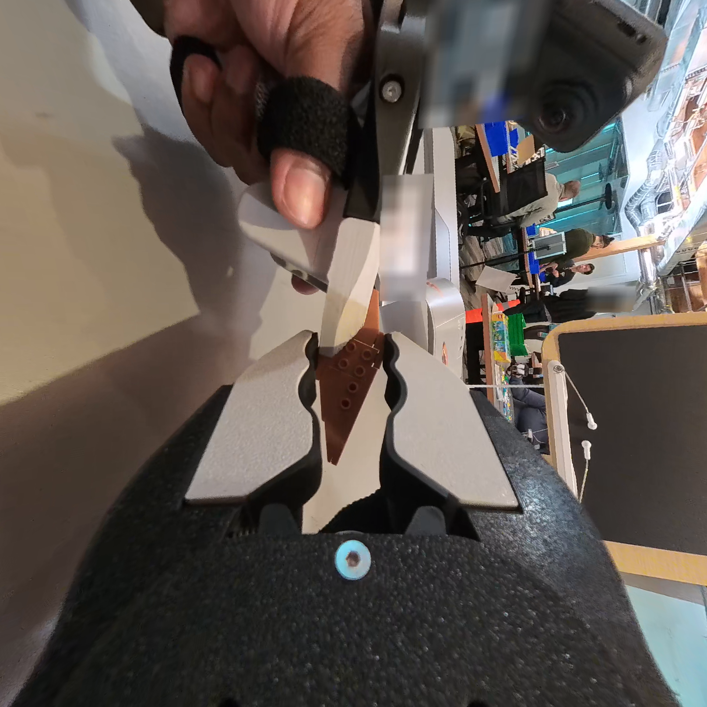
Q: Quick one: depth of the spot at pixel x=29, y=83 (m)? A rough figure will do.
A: 0.12 m
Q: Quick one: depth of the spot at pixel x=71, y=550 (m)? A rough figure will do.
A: 0.11 m
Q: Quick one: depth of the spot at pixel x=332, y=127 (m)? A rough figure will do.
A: 0.10 m
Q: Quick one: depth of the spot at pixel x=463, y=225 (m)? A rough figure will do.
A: 3.94 m
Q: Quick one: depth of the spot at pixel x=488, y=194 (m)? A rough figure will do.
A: 3.54 m
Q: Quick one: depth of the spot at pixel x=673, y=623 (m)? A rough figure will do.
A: 4.02 m
